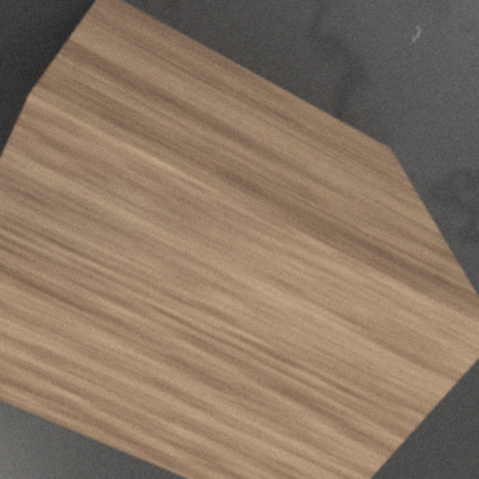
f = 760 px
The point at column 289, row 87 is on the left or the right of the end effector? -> right
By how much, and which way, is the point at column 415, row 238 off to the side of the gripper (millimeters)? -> right: 30
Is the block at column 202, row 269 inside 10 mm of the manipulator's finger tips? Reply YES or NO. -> NO
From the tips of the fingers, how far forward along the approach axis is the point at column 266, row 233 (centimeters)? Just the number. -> 2.7
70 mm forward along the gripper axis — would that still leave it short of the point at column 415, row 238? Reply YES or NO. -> NO
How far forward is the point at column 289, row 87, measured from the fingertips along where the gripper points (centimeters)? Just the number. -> 10.0
